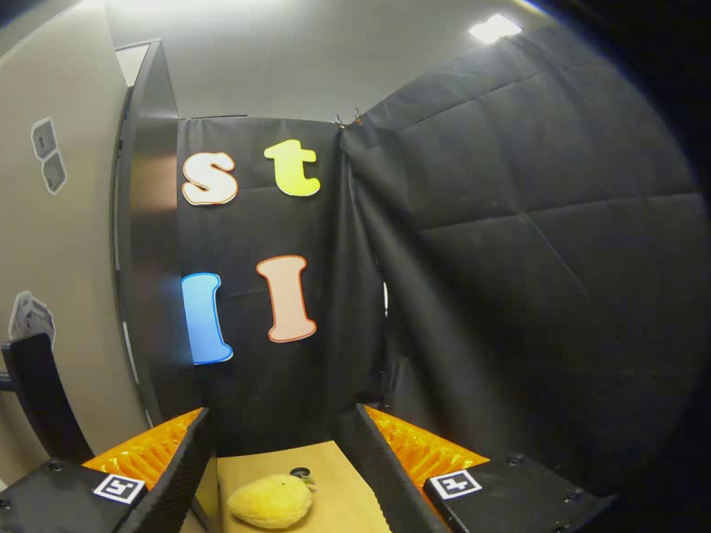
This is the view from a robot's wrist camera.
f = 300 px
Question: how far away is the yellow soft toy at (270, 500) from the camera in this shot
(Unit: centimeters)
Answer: 36.4 cm

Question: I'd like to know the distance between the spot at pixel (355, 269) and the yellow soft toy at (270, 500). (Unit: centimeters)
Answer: 82.9 cm

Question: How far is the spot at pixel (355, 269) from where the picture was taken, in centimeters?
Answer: 101.8 cm

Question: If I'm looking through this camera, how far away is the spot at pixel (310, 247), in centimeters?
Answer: 97.4 cm

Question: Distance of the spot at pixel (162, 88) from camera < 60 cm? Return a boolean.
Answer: true

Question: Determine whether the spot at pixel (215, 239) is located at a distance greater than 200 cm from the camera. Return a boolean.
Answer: false

